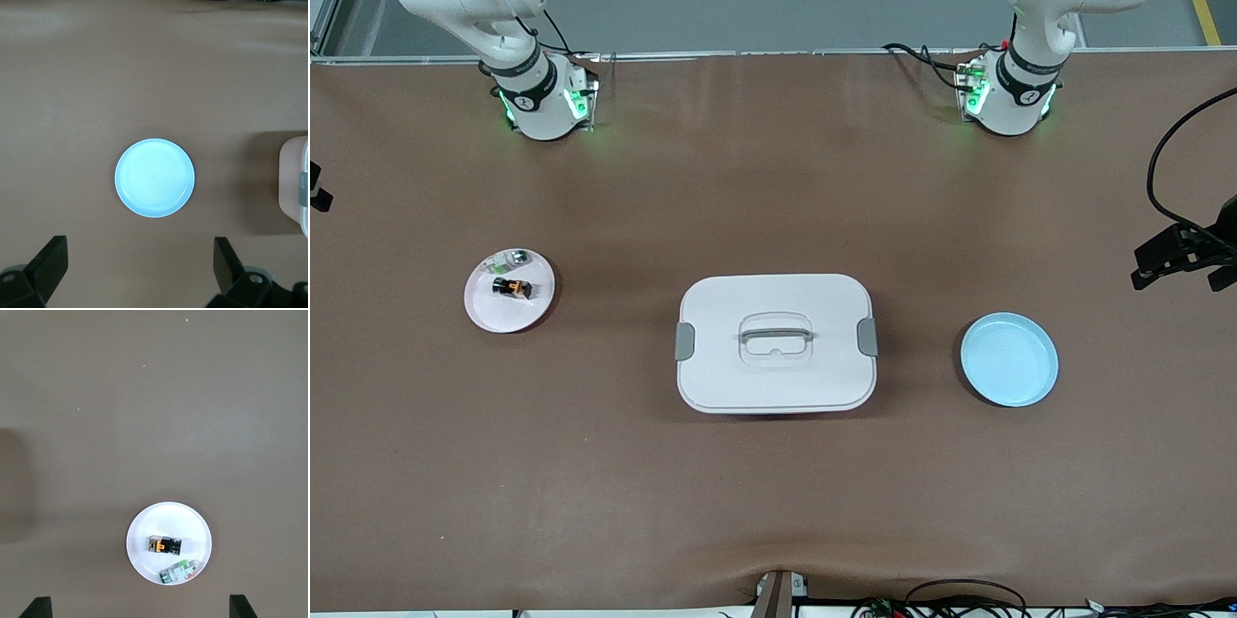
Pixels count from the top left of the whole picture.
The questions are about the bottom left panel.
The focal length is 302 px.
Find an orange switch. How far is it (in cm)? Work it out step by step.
Location: (165, 545)
Endpoints: (148, 542), (181, 547)
Size in pixels = √((181 - 148)² + (547 - 542)²) = 33 px
True size ≈ 6.9 cm
Distance from the camera = focal length × true size / size in pixels = 302 × 6.9 / 33 = 63.1 cm
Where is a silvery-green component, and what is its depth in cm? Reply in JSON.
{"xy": [180, 572], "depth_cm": 64.2}
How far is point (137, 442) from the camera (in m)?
0.648
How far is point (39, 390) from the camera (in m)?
0.644
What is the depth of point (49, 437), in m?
0.653
